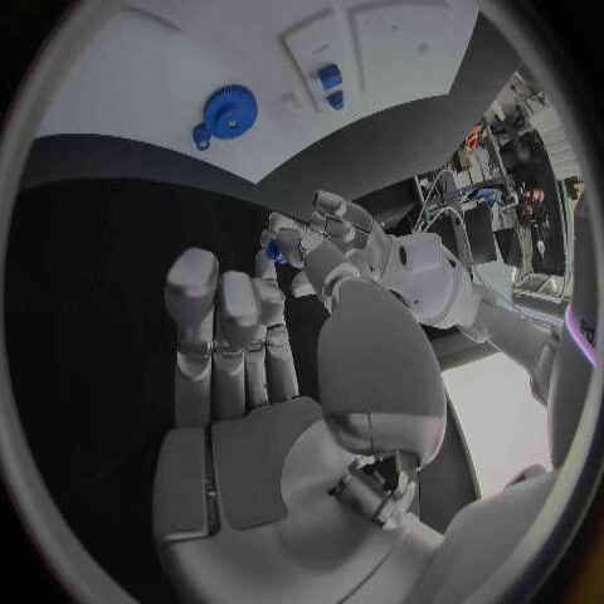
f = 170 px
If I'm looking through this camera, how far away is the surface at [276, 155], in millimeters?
It's roughly 248 millimeters from the lens.
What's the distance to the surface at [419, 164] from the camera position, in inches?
It's about 15.3 inches away.
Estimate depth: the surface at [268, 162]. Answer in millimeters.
The depth is 258 millimeters.
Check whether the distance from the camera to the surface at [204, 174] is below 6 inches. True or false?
false
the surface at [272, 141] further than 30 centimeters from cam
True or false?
false
